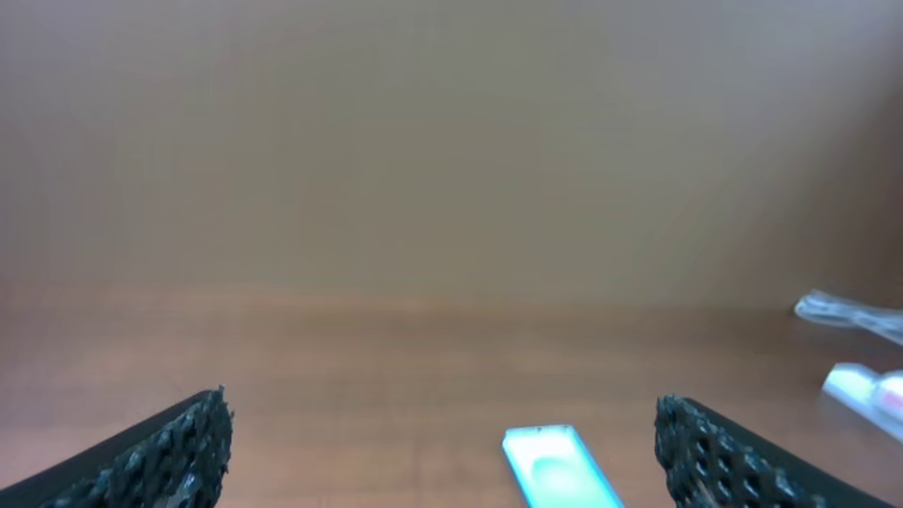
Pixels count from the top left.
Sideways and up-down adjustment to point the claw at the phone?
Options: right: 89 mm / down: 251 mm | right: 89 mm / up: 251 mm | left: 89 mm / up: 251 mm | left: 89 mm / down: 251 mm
right: 89 mm / down: 251 mm
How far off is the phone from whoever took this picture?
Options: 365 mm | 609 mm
365 mm
